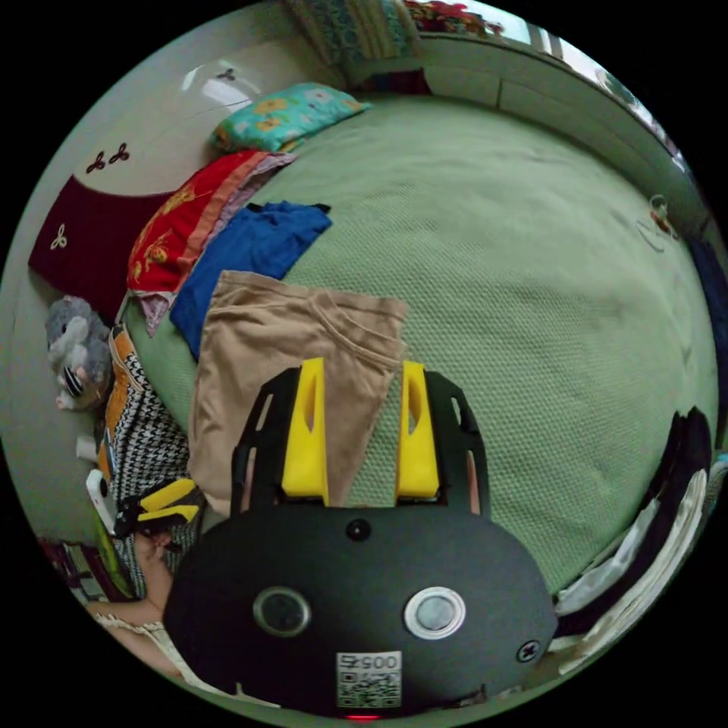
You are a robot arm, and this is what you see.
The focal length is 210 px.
more remote of the surface at <362, 286> and the surface at <534, 460>	the surface at <362, 286>
the surface at <256, 234>/the surface at <413, 512> closer to camera	the surface at <413, 512>
depth to the surface at <545, 296>	8 inches
the surface at <499, 459> z distance from camera	7 inches
the surface at <465, 253> depth (from camera)	10 inches
